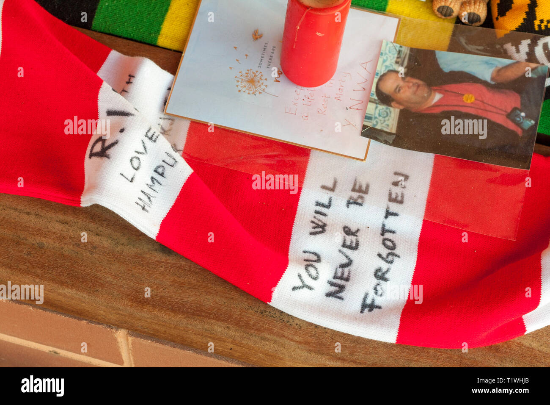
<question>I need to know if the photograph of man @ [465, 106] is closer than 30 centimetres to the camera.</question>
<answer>no</answer>
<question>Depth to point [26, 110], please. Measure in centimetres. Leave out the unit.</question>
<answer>49.2</answer>
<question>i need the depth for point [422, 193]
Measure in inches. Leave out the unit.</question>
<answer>20.0</answer>
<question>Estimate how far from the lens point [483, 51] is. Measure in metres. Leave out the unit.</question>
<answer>0.542</answer>
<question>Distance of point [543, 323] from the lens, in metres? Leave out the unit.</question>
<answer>0.477</answer>
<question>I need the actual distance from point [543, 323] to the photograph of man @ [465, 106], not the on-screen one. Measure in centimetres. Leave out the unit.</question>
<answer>19.4</answer>
